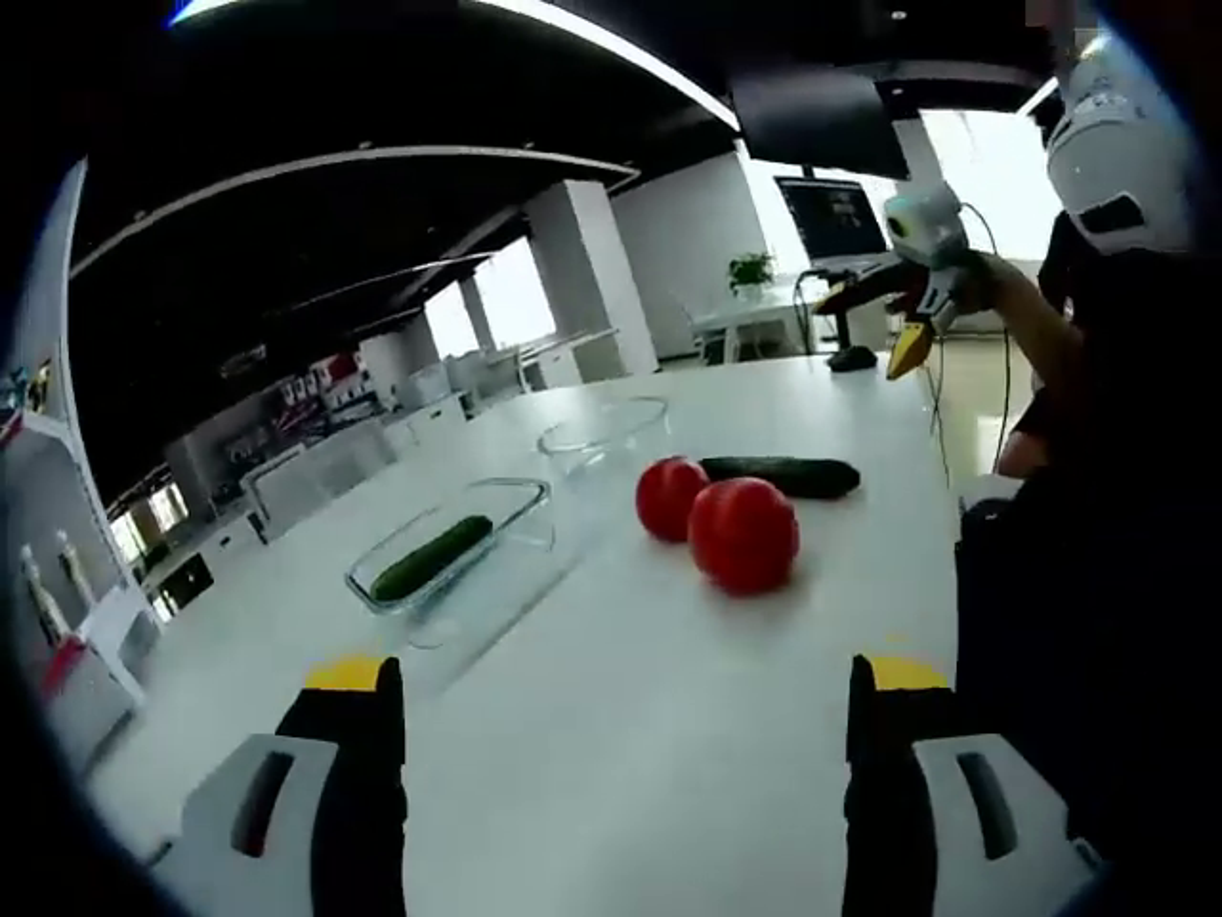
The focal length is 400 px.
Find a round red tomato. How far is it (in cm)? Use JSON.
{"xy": [745, 524], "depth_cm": 22.3}
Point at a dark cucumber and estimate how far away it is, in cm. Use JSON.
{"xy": [430, 558], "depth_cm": 33.3}
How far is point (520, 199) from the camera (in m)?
4.015
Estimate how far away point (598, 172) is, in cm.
391.0
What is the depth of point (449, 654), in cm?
26.0
